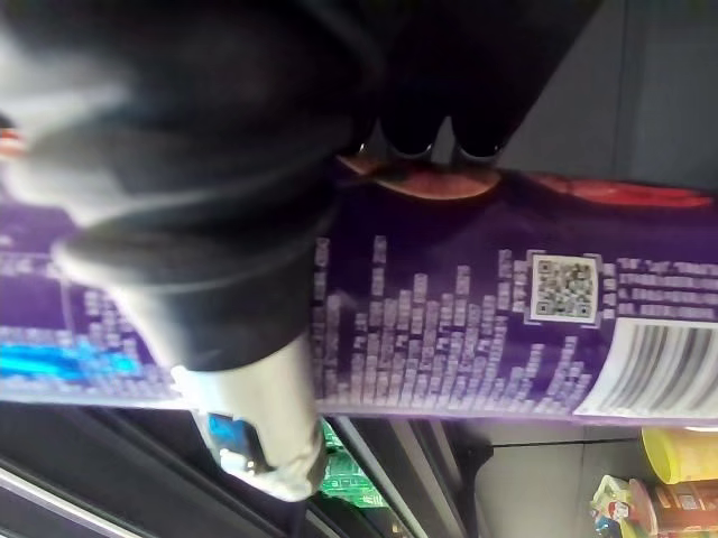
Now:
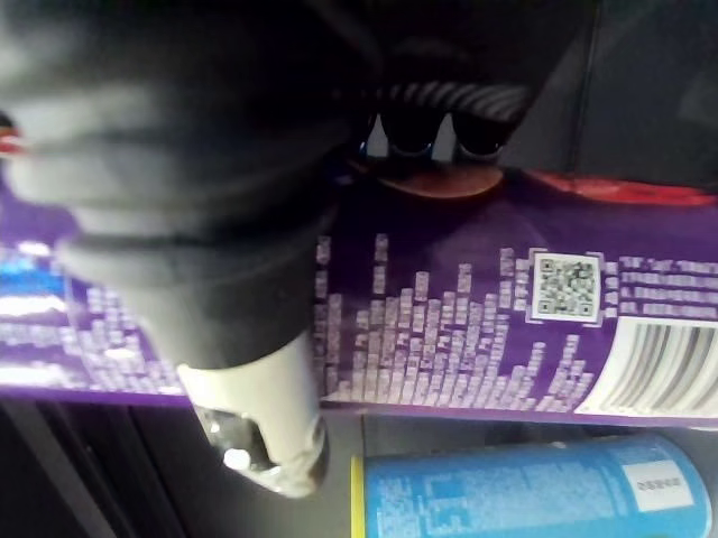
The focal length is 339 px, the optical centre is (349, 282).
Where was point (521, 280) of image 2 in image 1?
moved
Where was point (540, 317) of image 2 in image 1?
moved
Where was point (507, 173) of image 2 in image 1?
on the gripper
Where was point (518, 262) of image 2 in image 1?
moved
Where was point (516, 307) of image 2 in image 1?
moved
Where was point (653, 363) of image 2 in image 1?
moved
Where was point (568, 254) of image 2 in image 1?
moved
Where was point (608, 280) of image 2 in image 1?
moved
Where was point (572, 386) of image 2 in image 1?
moved
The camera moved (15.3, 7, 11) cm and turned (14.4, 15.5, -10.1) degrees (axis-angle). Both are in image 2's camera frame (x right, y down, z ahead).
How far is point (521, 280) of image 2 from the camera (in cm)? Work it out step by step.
In image 1: it moved, so can't triangulate
Depth by eye ≈ 7.1 cm
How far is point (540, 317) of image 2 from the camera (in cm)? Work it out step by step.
In image 1: it moved, so can't triangulate
Depth by eye ≈ 7.1 cm
